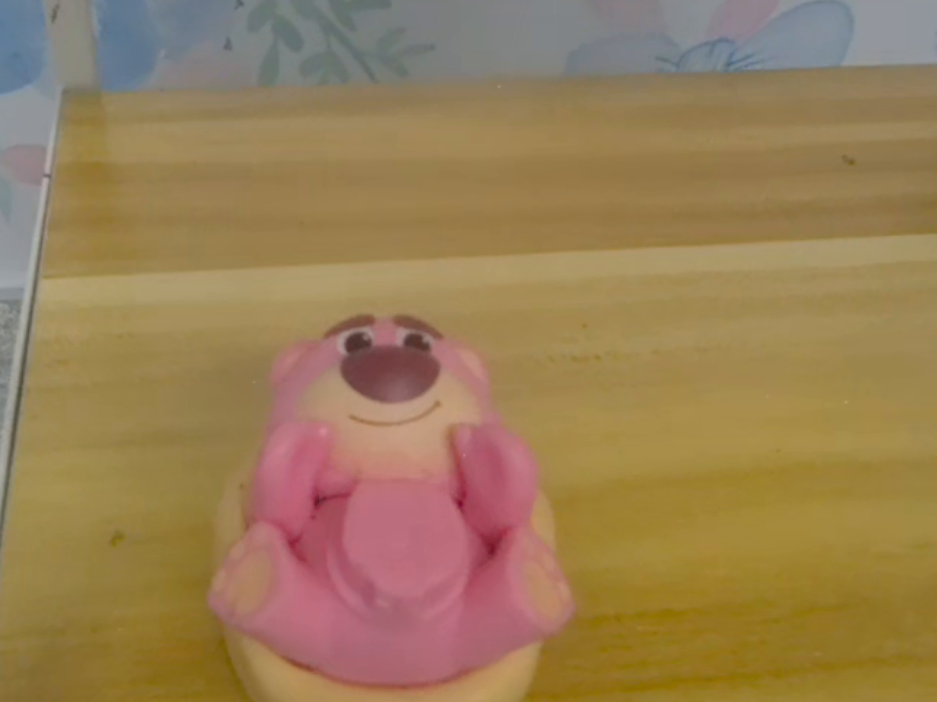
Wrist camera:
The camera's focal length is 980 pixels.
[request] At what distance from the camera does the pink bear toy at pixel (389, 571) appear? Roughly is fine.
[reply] about 13 cm
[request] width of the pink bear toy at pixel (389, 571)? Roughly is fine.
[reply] about 4 cm
